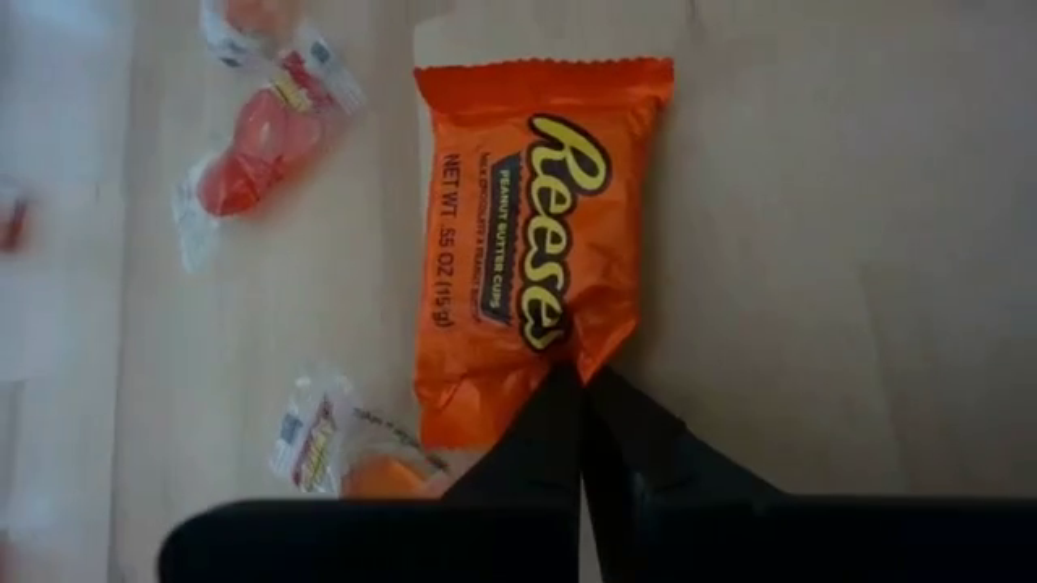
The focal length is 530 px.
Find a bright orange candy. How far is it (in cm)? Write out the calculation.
Pixel: (541, 122)
Edges: (426, 252), (639, 252)
Apparent span = 639 - 426 = 213 px
Real span ≈ 4.2 cm
Depth = focal length * real span / apparent span = 530 * 4.2 / 213 = 10.5 cm
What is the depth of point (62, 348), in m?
0.20
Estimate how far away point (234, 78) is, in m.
0.18
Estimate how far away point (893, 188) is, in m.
0.09
